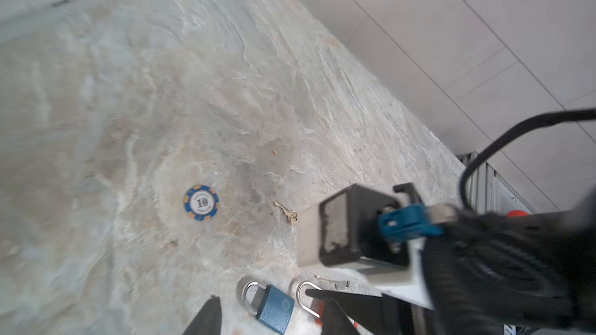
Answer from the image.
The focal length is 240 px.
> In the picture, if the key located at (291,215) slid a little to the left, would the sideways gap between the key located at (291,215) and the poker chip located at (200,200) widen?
No.
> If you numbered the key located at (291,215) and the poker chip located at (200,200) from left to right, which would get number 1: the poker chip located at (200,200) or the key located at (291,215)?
The poker chip.
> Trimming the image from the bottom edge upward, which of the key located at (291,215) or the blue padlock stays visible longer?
The key.
